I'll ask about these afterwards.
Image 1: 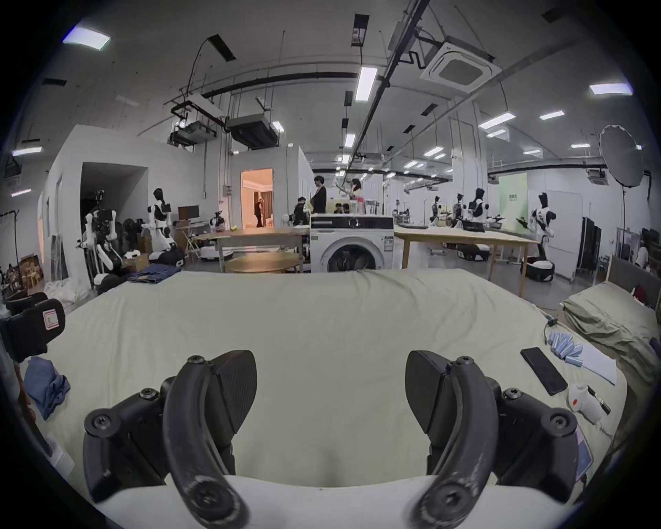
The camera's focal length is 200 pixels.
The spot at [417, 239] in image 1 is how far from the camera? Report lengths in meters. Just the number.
1.30
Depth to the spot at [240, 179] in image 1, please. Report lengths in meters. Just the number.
5.68
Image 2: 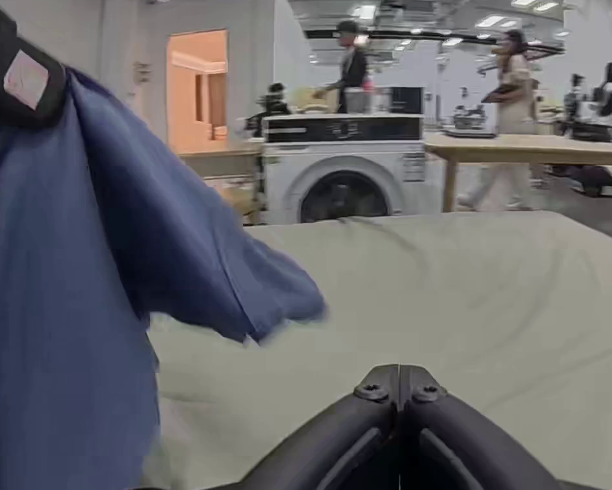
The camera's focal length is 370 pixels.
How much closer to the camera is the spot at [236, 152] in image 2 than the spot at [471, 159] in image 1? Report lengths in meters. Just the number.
3.33
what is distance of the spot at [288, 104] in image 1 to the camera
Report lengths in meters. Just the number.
5.56
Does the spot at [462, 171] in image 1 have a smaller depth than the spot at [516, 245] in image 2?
no
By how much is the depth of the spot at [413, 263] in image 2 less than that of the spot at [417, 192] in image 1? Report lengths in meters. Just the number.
6.33
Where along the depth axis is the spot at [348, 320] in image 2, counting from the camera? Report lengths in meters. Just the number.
0.50
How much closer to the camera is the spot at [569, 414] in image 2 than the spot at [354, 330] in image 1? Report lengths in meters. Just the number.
0.20
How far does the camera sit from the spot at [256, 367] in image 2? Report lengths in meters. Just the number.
0.43
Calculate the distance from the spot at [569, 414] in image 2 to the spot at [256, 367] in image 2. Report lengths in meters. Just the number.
0.35
